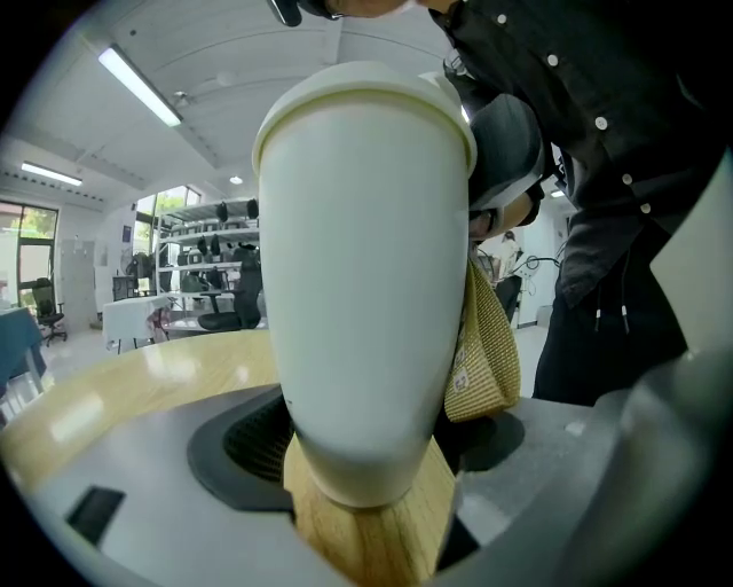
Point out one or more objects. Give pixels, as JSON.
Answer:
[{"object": "bottle", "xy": [361, 264]}, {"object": "woven strap", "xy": [480, 344]}]

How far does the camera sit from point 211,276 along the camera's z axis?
1822mm

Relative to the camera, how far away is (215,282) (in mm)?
1847

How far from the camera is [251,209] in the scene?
1.824 m
